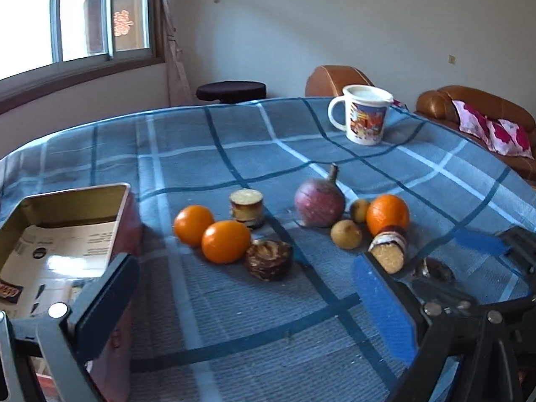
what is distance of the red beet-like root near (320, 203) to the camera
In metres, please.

0.228 metres.

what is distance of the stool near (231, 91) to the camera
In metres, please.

1.984 metres.

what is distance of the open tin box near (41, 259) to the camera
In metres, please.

0.194 metres.

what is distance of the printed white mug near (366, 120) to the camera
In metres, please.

0.417 metres.

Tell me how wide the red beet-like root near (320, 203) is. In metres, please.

0.048 metres.

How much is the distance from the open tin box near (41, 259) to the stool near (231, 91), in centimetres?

196.4 centimetres.

